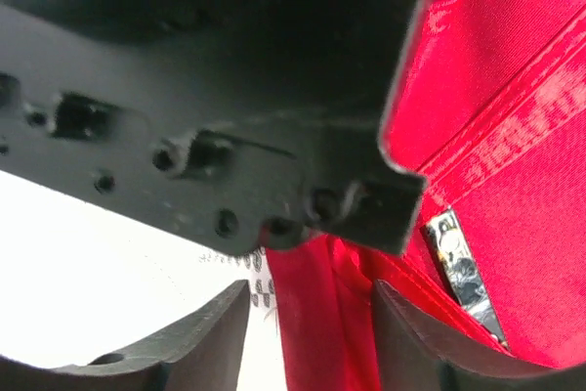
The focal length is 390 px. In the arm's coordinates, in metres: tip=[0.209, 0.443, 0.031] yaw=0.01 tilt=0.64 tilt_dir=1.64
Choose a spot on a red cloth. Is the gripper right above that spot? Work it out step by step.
Red cloth: at (509, 119)
Spot straight below the gripper: (309, 288)
Error right in the picture ≈ 0.067 m
Error up in the picture ≈ 0.063 m
Picture right, in the arm's axes = (cos(yaw), sin(yaw)) = (cos(0.01), sin(0.01)) = (1.000, 0.010)
Picture up, in the arm's axes = (-sin(yaw), cos(yaw)) = (-0.010, 1.000)
Move = error right * picture right + error up * picture up = 0.067 * (1.000, 0.010) + 0.063 * (-0.010, 1.000) = (0.066, 0.064) m
Target = tip + move = (0.209, 0.443) + (0.066, 0.064) = (0.275, 0.507) m
Distance to move = sqrt(0.066^2 + 0.064^2) = 0.092 m
Lined up (within 0.02 m)? 0.092 >= 0.02, so no
